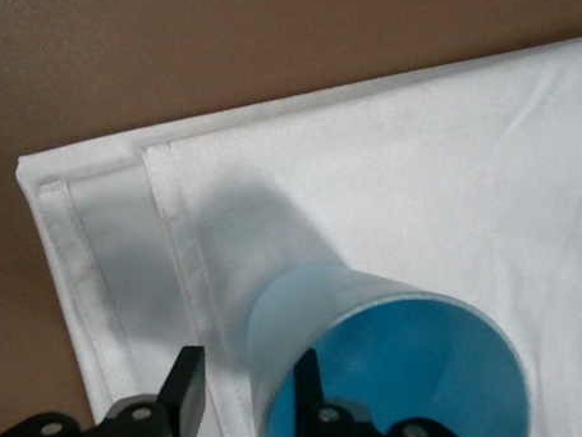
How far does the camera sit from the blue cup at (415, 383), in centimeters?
19.7 cm
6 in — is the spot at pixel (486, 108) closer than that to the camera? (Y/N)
N
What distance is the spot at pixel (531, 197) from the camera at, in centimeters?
26.0 cm
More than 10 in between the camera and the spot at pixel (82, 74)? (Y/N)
N
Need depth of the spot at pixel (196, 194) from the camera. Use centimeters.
21.7 cm
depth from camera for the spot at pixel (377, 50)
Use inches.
9.2 in
